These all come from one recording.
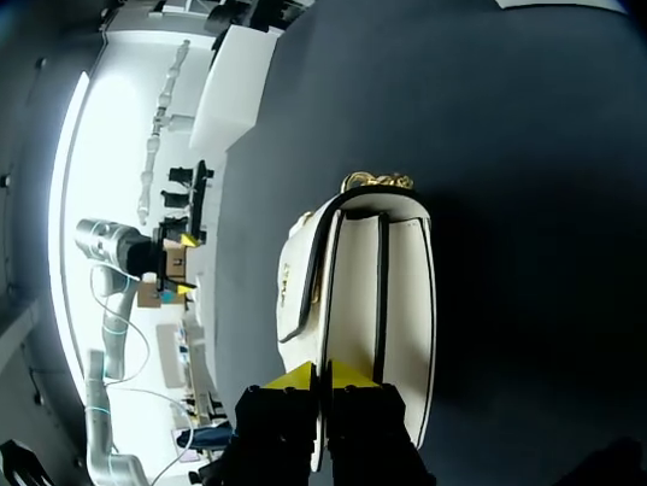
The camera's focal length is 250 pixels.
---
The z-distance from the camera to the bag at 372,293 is 0.4 feet.
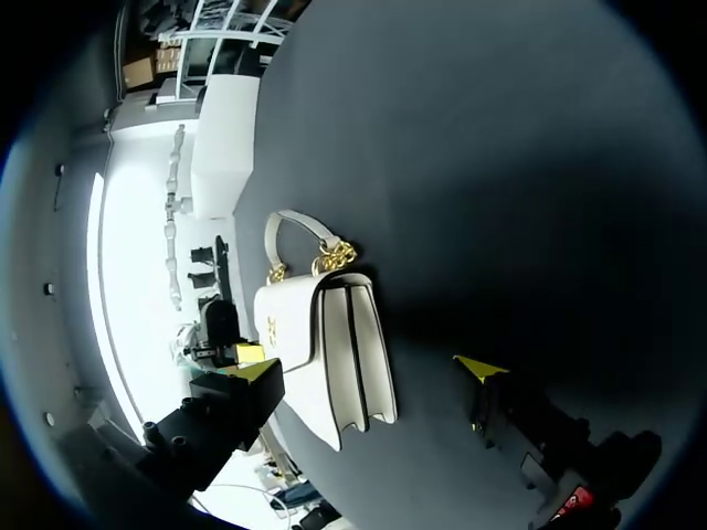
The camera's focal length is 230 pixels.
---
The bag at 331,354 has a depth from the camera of 0.5 feet.
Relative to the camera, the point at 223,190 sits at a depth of 1.6 feet.
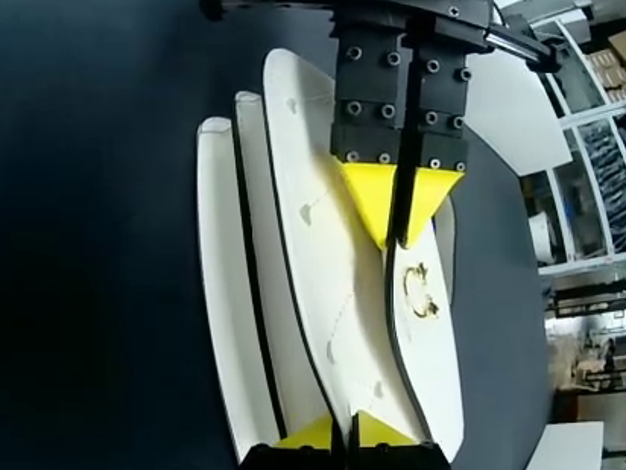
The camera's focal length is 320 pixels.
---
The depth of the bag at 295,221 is 0.4 feet.
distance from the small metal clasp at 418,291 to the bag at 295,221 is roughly 0.3 feet
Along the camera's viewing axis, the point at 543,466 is 1.1 feet out.
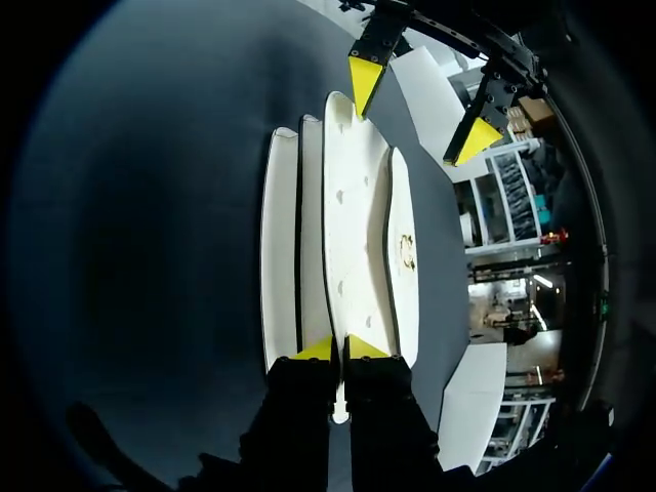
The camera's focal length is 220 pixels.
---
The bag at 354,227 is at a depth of 0.4 feet.
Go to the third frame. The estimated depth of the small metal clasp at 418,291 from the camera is 0.5 feet.
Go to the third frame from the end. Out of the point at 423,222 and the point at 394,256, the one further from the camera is the point at 394,256.
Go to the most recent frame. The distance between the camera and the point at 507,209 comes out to 6.3 feet.
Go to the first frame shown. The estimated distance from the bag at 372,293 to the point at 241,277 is 1.6 feet.
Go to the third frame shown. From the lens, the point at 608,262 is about 4.9 feet away.
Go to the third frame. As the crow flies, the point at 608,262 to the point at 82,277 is 8.2 feet.
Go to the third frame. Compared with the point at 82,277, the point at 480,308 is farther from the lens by 0.7 feet.
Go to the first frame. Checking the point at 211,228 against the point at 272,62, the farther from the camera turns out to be the point at 211,228.
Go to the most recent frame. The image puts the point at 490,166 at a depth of 6.9 feet.
